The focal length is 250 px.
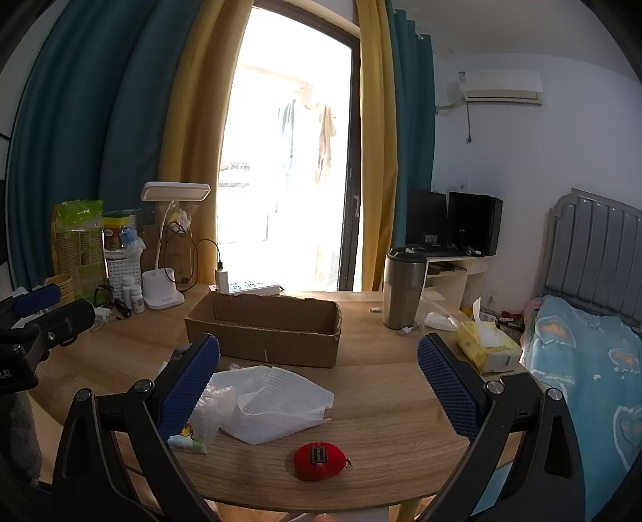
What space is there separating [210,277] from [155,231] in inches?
10.39

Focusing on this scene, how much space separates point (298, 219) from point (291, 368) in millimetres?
1202

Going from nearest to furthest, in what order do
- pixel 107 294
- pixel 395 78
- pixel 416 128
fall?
1. pixel 107 294
2. pixel 395 78
3. pixel 416 128

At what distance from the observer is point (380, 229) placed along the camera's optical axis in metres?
1.173

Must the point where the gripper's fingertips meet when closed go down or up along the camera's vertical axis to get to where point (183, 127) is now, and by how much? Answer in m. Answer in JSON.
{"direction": "up", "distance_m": 0.463}

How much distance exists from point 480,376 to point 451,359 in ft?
1.182

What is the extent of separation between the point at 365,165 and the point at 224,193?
78.2cm

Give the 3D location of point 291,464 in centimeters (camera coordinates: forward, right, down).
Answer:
(19.5, -2.7, 21.2)

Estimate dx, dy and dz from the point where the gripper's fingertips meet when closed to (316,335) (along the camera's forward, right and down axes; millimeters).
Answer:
(216, -1, 69)

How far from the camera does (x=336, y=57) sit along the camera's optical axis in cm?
121.2

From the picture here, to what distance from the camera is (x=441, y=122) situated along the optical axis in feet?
6.071

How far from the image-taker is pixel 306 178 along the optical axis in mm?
1482

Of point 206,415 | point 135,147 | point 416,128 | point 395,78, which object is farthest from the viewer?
point 416,128

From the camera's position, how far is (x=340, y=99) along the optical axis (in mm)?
1347

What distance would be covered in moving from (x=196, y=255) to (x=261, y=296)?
0.326 metres

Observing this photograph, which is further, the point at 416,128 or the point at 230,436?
the point at 416,128

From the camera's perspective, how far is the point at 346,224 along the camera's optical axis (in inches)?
56.69

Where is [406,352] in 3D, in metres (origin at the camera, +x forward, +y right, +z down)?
(0.409, 0.164, 0.164)

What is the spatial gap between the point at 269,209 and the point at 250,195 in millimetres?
141

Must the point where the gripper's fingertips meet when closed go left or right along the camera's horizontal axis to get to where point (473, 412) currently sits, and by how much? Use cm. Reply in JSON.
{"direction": "right", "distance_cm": 4.8}

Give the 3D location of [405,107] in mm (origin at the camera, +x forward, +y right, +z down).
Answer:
(1113, 496, -864)

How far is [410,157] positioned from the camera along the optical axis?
1.501m

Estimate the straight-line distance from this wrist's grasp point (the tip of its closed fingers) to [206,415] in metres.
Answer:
0.167

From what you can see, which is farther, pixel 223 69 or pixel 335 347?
pixel 223 69

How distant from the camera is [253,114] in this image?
1.240m

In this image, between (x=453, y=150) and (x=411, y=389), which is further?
(x=453, y=150)

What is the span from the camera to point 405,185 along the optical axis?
3.879 feet
